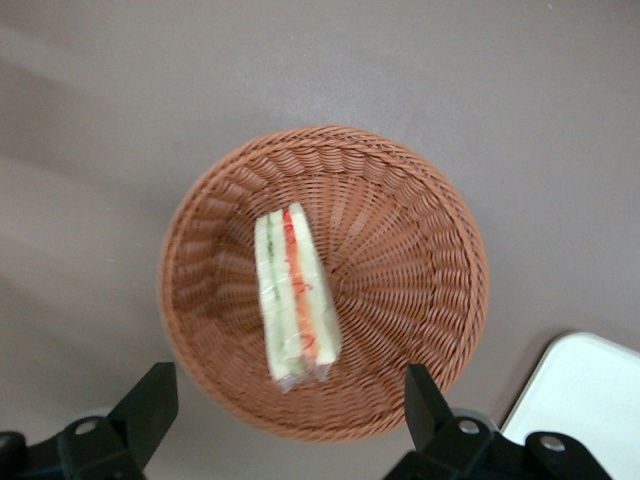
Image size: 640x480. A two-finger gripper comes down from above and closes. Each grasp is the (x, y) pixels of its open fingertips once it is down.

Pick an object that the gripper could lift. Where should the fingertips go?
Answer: [[251, 335], [342, 299]]

